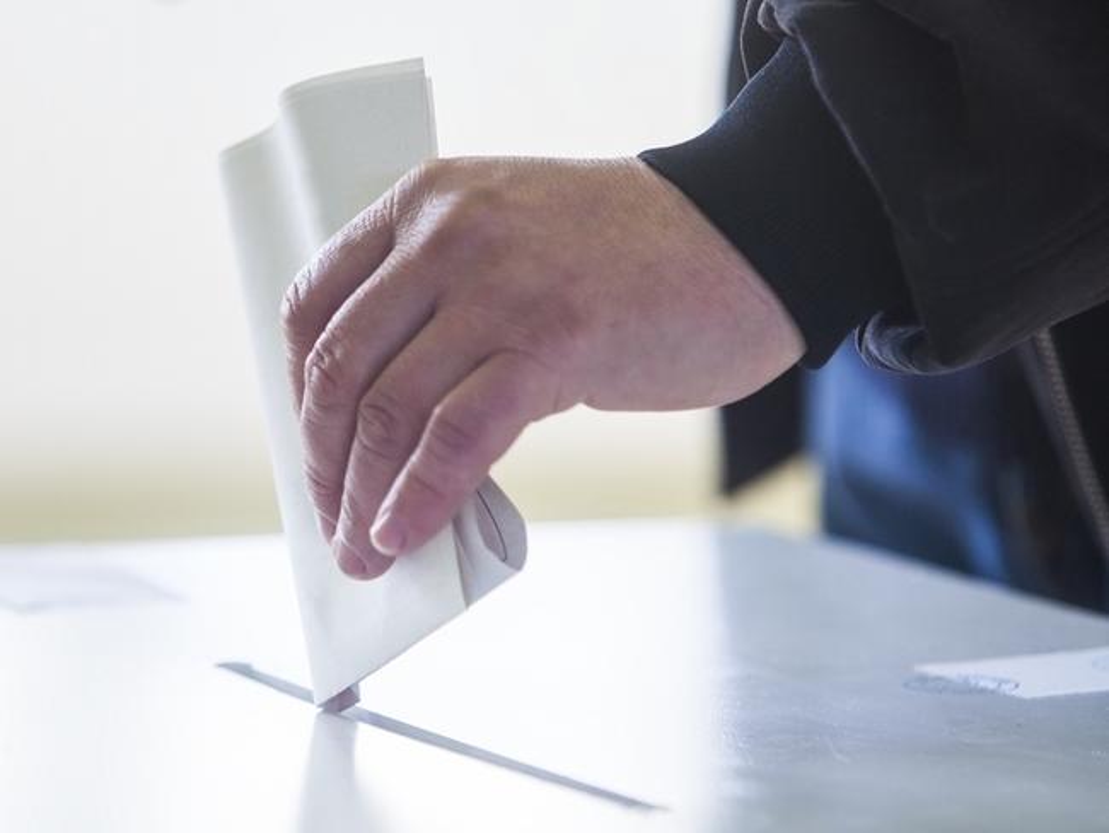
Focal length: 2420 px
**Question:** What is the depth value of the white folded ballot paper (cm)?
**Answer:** approx. 77.1 cm

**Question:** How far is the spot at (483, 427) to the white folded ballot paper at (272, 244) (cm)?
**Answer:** approx. 12.5 cm

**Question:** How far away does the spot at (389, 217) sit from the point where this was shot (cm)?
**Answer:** approx. 71.0 cm

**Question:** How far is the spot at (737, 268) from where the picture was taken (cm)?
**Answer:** approx. 70.8 cm

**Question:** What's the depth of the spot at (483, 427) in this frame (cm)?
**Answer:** approx. 68.5 cm

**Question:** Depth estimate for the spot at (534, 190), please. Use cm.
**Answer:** approx. 69.9 cm

